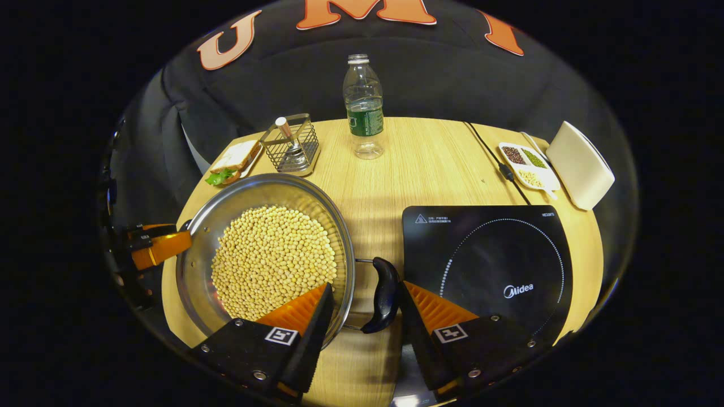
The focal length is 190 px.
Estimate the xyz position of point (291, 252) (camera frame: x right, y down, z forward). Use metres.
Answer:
(-0.089, 0.063, 0.208)

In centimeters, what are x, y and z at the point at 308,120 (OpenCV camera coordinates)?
(-10.7, -19.6, 30.9)

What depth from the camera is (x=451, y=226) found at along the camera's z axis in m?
0.20

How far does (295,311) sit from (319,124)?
1.806 ft

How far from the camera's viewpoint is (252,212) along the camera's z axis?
0.23 meters

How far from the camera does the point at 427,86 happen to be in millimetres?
401

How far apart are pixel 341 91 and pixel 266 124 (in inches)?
13.51

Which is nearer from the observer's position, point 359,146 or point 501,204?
point 501,204

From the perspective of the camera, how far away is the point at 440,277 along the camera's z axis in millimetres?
170

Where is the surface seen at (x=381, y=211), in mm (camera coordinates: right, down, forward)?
(29, 5, 284)

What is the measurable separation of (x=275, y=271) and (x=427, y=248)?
185 mm

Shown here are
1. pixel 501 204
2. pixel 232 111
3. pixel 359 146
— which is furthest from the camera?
pixel 232 111

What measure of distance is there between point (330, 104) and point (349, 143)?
23.0 centimetres

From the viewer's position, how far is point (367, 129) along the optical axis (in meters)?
0.29

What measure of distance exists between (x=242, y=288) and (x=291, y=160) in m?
0.29

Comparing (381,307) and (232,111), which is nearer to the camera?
(381,307)

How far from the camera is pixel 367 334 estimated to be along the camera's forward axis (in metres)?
0.17

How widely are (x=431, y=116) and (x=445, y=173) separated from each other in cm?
32.7

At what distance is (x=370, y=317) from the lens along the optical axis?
18.7 centimetres

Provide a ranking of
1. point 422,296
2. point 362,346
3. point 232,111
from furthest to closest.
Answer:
point 232,111 → point 362,346 → point 422,296

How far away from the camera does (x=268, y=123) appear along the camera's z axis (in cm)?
57.0

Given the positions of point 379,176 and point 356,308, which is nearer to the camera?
point 356,308

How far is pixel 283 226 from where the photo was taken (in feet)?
0.74
